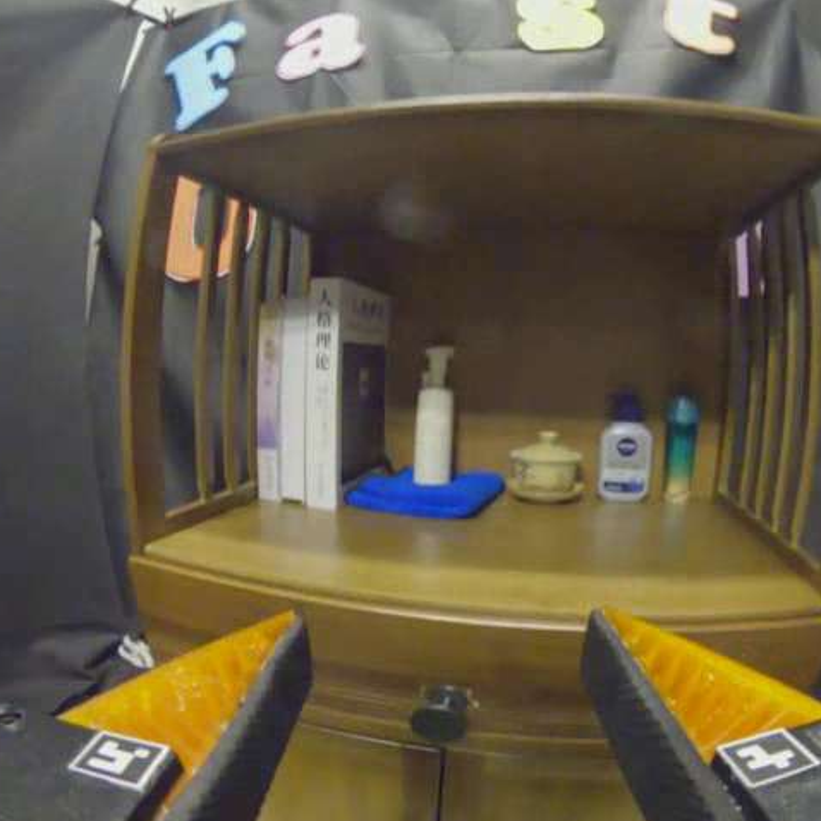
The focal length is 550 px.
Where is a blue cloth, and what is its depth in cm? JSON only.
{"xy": [450, 500], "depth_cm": 55.8}
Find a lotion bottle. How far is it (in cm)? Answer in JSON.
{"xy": [435, 401], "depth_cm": 64.0}
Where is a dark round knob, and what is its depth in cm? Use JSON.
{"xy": [443, 715], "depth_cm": 31.1}
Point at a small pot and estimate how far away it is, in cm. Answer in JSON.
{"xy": [543, 466], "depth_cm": 59.1}
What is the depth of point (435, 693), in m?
0.334
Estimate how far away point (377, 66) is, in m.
0.989
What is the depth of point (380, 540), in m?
0.476
